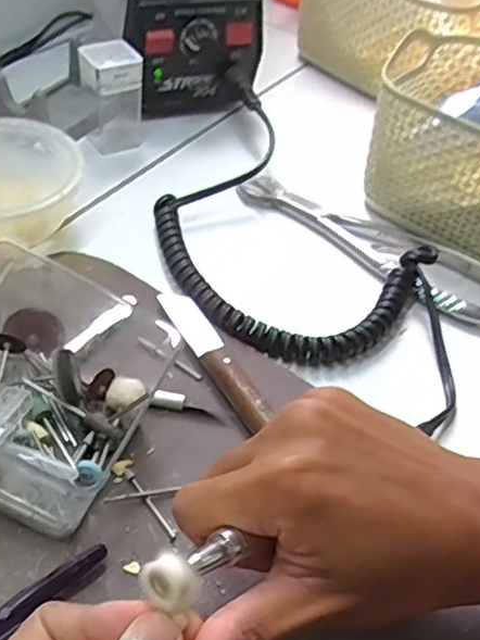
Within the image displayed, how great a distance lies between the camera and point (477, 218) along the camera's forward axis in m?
0.444

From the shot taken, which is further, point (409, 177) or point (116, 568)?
point (409, 177)

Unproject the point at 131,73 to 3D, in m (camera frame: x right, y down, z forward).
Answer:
(-0.074, -0.158, 0.489)

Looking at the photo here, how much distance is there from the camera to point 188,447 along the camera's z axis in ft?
1.086

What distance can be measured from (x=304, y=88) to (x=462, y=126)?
0.791 feet

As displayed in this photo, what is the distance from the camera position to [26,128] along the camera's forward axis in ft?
1.477

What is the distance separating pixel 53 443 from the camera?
30.1cm

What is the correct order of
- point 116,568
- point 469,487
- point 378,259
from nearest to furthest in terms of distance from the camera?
point 469,487, point 116,568, point 378,259

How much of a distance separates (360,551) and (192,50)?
1.341ft

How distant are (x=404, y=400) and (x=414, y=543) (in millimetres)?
161

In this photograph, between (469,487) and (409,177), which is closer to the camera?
(469,487)

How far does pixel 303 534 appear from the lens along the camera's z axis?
0.214 m

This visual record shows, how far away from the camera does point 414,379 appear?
38.7cm

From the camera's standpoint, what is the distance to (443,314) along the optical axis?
426 mm

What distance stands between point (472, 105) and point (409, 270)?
126 mm

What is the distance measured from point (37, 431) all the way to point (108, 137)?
11.77 inches

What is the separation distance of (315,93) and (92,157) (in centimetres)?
21.9

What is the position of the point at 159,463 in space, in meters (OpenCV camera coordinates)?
(-0.039, 0.070, 0.322)

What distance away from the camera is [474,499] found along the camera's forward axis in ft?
0.798

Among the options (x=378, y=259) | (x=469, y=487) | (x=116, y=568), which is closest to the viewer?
(x=469, y=487)

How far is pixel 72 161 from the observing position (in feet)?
1.402

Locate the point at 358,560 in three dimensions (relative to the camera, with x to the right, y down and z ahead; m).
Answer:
(0.039, 0.079, 0.217)
